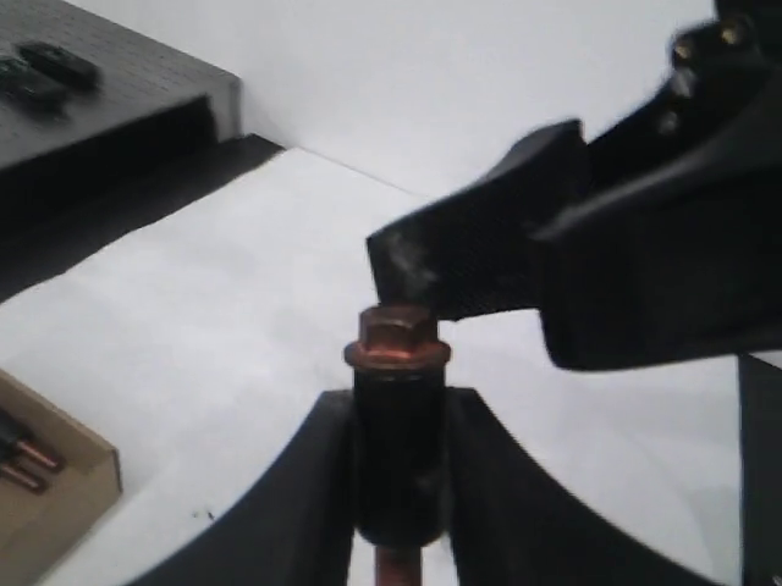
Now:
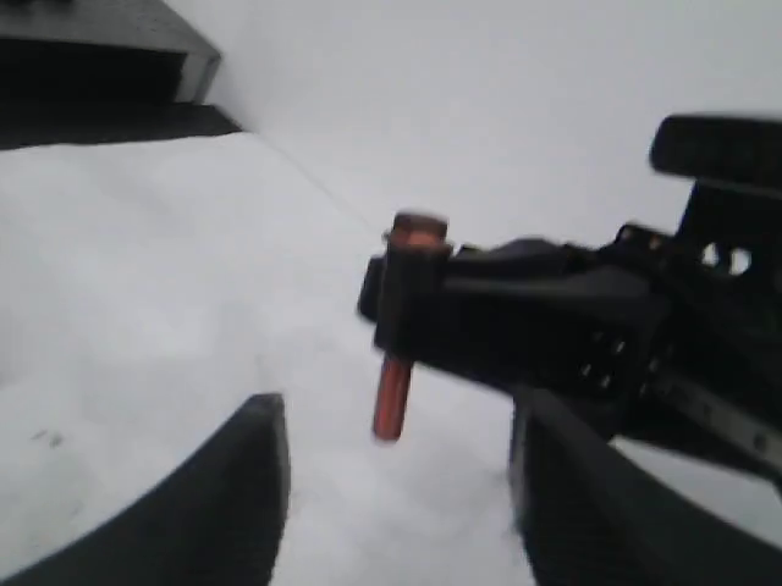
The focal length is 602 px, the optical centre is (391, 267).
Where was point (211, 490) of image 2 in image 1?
on the gripper
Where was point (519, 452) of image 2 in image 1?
on the gripper
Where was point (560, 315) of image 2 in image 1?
moved
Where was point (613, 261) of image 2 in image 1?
moved
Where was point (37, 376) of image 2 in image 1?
hidden
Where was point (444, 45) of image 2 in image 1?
[527, 65]
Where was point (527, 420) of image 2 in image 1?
on the gripper
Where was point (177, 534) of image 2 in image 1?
on the gripper
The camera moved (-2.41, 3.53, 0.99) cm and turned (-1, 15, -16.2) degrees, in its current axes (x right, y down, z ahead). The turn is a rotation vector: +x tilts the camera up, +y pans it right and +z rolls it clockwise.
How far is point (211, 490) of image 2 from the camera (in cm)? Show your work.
In image 1: it moves with the camera, so can't triangulate
Depth ≈ 8.1 cm
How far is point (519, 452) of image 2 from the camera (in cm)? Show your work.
In image 1: it moves with the camera, so can't triangulate
Depth ≈ 11.0 cm
